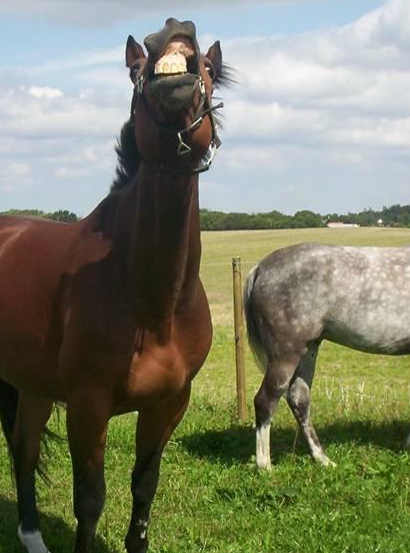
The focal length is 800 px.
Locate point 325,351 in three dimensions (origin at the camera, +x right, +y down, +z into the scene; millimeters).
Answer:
(2894, 1792, 19109)

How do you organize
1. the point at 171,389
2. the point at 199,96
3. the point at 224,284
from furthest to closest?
1. the point at 224,284
2. the point at 171,389
3. the point at 199,96

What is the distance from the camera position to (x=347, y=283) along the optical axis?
7.30 meters

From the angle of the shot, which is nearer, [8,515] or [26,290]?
[26,290]

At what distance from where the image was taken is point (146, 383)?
403cm

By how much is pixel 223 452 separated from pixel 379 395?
350 cm

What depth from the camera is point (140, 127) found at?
11.7 ft

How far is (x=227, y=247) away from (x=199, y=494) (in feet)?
140

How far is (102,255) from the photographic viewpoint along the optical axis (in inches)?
166

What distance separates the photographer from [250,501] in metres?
5.93

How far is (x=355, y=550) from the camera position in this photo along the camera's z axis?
4843 mm

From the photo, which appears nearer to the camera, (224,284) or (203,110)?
(203,110)

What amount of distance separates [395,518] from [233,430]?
10.2ft

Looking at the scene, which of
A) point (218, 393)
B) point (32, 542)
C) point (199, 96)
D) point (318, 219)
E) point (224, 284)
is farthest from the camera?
point (318, 219)

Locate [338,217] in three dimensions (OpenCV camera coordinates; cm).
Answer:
(1102, -482, 6585)

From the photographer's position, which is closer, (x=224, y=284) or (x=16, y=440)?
(x=16, y=440)

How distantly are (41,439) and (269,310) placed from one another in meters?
2.60

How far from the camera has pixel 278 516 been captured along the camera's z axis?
5599 mm

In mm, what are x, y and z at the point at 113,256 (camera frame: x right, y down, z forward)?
(-477, -101, 4149)

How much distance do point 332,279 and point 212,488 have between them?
222 cm

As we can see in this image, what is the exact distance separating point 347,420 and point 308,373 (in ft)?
4.05

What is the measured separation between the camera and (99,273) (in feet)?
13.6

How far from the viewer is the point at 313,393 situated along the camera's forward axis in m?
10.4
